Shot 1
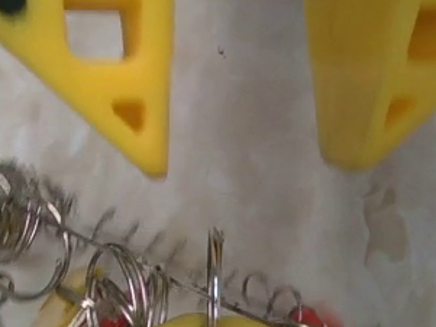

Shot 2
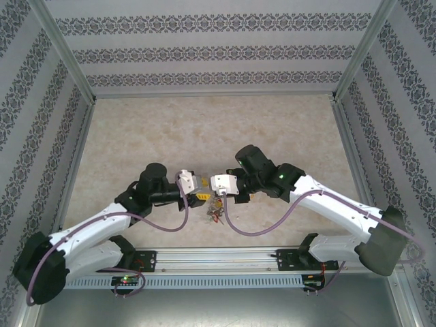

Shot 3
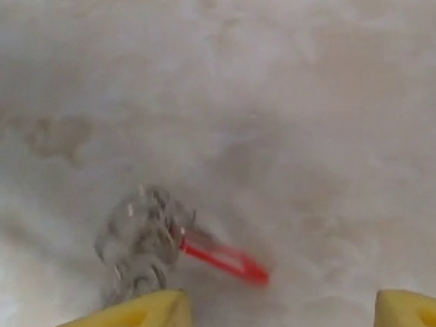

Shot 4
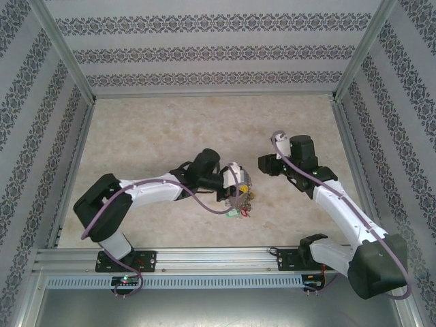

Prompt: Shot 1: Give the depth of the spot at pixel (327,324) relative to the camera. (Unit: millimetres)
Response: About 286 mm.

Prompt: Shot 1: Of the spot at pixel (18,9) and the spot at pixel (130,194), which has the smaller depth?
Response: The spot at pixel (18,9).

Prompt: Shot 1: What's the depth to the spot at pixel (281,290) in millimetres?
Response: About 282 mm.

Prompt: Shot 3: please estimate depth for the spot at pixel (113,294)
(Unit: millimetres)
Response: About 287 mm.

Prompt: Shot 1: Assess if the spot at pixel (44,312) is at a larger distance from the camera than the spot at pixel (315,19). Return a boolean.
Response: True

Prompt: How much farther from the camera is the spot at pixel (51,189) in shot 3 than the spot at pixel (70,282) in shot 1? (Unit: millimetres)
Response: 79 mm.

